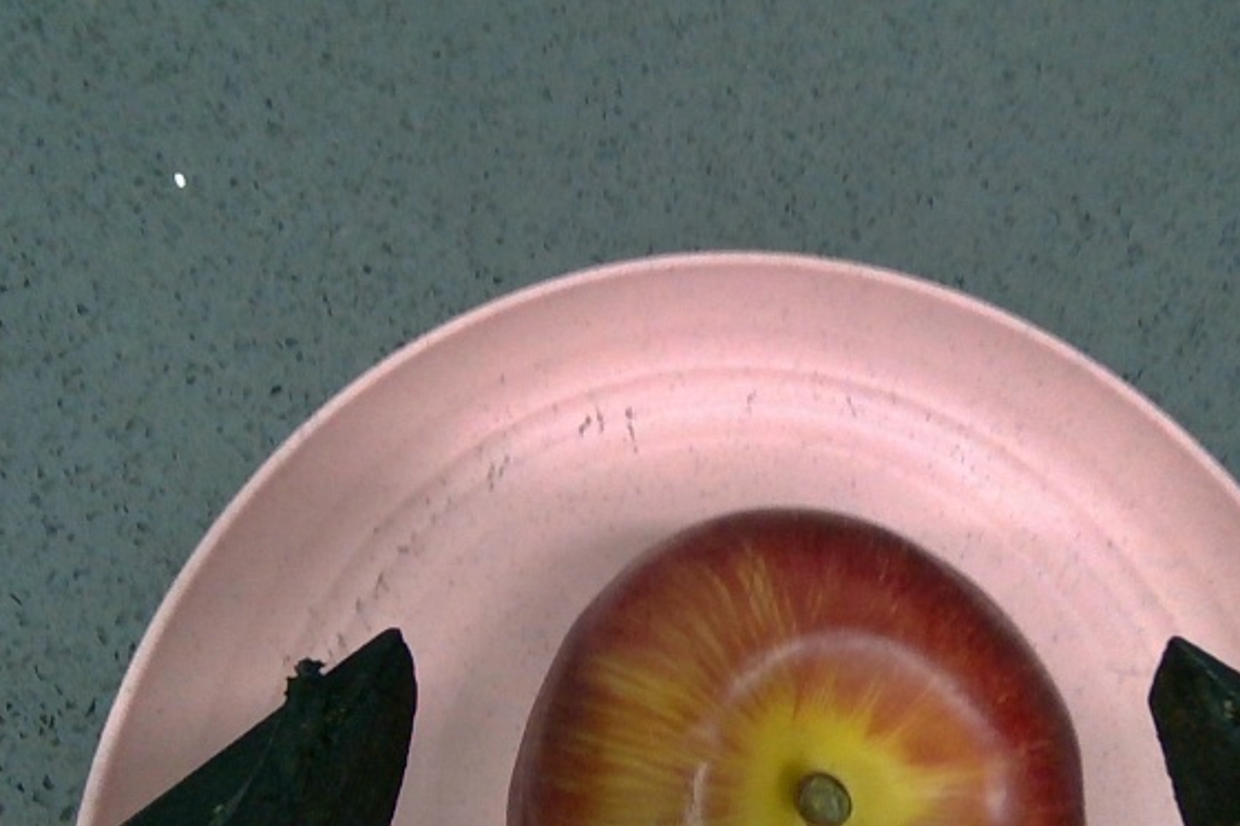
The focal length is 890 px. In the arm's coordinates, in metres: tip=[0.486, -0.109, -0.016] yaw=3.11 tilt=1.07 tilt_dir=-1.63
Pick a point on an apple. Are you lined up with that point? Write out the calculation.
Apple: pixel (794, 800)
Where the gripper would land if lowered straight down: (782, 666)
Error right in the image ≈ 0.001 m
Error up in the image ≈ -0.014 m
Image right, in the arm's axes = (cos(yaw), sin(yaw)) = (cos(3.11), sin(3.11)) = (-1.000, 0.032)
Image up, in the arm's axes = (-sin(yaw), cos(yaw)) = (-0.032, -1.000)
Move = error right · image right + error up · image up = 0.001 · (-1.000, 0.032) + (-0.014) · (-0.032, -1.000) = (-0.001, 0.014) m
New position = tip + move = (0.486, -0.109) + (-0.001, 0.014) = (0.485, -0.095) m
Distance to move = √((-0.001)² + 0.014²) = 0.014 m
Lined up (within 0.02 m)? 0.014 < 0.02, so yes
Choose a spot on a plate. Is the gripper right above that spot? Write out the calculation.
Plate: pixel (613, 405)
Where the gripper would land if lowered straight down: (782, 666)
Error right in the image ≈ -0.024 m
Error up in the image ≈ 0.076 m
Image right, in the arm's axes = (cos(yaw), sin(yaw)) = (cos(3.11), sin(3.11)) = (-1.000, 0.032)
Image up, in the arm's axes = (-sin(yaw), cos(yaw)) = (-0.032, -1.000)
Move = error right · image right + error up · image up = -0.024 · (-1.000, 0.032) + 0.076 · (-0.032, -1.000) = (0.022, -0.077) m
New position = tip + move = (0.486, -0.109) + (0.022, -0.077) = (0.508, -0.186) m
Distance to move = √(0.022² + (-0.077)²) = 0.080 m
Lined up (within 0.02 m)? 0.080 ≥ 0.02, so no
